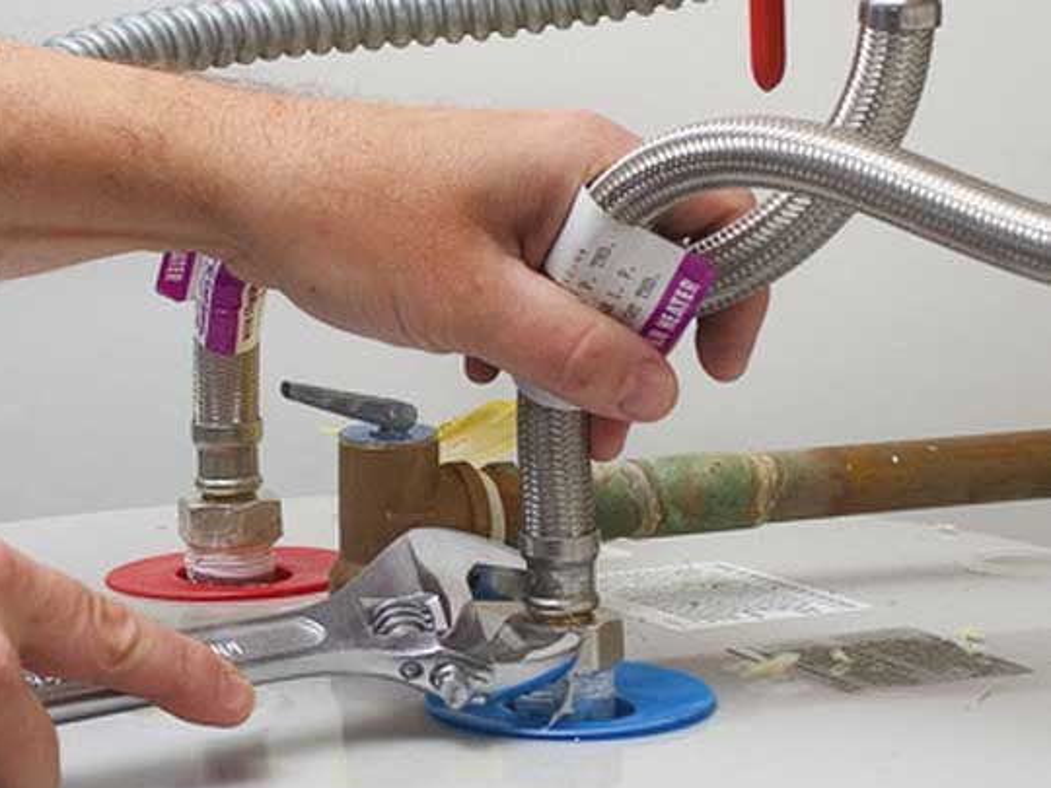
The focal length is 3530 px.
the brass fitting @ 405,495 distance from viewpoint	103.0 centimeters
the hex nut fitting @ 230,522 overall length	3.2 centimeters
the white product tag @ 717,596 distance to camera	106.8 centimeters
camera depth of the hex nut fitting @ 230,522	110.4 centimeters
